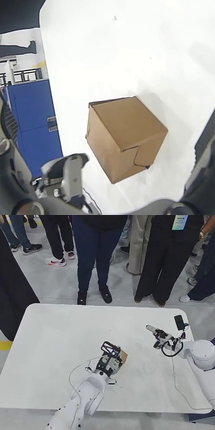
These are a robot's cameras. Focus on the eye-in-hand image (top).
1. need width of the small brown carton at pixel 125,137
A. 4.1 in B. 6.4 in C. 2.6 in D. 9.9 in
A
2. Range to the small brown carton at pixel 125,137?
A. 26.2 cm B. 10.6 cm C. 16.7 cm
A
